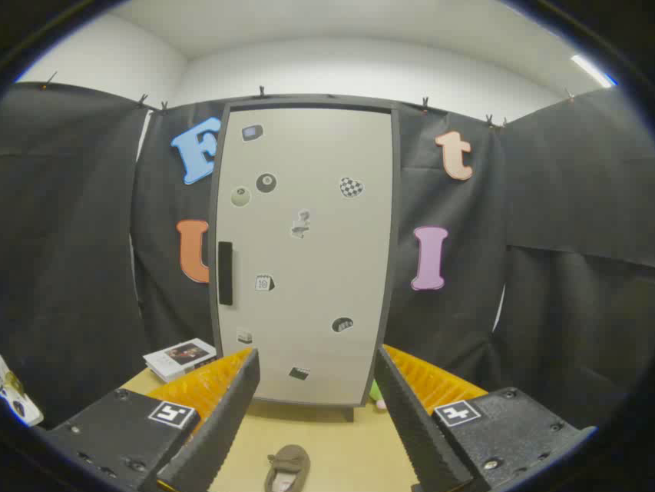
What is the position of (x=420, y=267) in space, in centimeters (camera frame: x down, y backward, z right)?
(10.1, -104.4, 40.6)

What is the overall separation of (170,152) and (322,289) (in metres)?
1.125

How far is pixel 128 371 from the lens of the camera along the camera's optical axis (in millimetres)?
798

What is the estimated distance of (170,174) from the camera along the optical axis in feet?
3.260

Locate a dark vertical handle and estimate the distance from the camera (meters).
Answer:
(225, 273), 0.498 meters

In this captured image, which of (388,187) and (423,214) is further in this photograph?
(423,214)

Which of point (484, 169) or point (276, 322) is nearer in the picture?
point (276, 322)

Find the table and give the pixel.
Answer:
[350,451]

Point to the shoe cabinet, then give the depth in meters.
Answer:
[304, 251], 0.497 meters

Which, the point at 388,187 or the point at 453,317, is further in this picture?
the point at 453,317

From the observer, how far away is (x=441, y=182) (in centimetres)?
103.8

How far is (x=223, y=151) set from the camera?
48.1cm

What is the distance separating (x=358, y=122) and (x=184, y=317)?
1.053m

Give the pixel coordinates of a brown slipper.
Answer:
[287,473]

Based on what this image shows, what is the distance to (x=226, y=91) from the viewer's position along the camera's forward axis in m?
1.083

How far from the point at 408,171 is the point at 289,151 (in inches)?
29.15

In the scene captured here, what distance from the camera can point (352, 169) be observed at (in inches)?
19.11

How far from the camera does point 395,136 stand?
481mm

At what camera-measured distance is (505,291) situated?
3.211ft

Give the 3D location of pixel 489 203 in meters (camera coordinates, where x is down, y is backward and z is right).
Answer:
(-0.246, -1.017, 0.779)

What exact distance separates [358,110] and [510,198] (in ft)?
3.155
